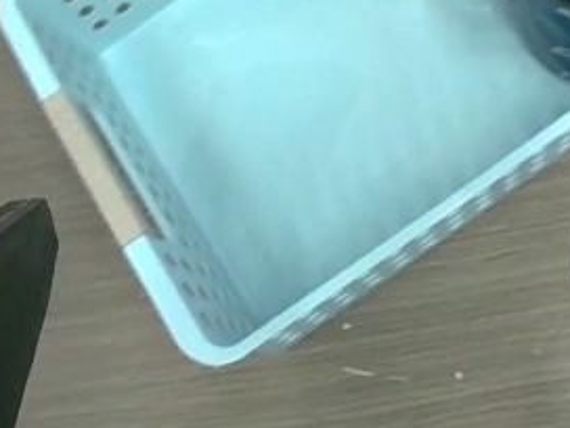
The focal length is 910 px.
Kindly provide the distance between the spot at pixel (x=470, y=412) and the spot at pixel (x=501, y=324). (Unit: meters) 0.041 m
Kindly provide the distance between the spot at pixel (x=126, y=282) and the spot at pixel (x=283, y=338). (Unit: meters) 0.107 m
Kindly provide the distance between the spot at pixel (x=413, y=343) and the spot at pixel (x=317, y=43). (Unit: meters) 0.157 m
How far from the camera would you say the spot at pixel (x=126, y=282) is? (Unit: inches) 18.2 in
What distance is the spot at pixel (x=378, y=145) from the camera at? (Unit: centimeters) 44.0 cm
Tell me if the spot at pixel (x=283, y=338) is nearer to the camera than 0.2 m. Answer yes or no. no
